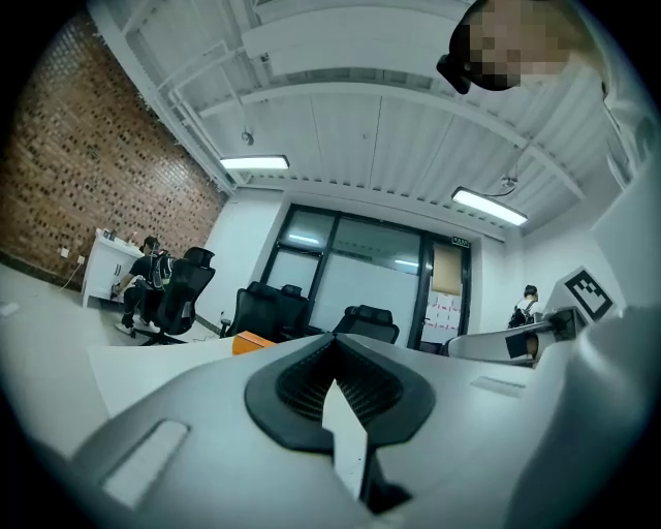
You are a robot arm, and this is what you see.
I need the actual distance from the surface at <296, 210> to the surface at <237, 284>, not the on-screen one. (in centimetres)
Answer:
Roughly 170.9 cm in a straight line.
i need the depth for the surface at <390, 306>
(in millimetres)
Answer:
Its depth is about 2223 mm.
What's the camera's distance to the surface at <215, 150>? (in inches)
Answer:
Somewhere near 69.2 in.
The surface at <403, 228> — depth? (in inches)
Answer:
The camera is 100.9 in from the surface at <403, 228>.
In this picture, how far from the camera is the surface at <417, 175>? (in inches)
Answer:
71.1 in or so.
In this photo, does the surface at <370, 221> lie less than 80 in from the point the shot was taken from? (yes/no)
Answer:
No
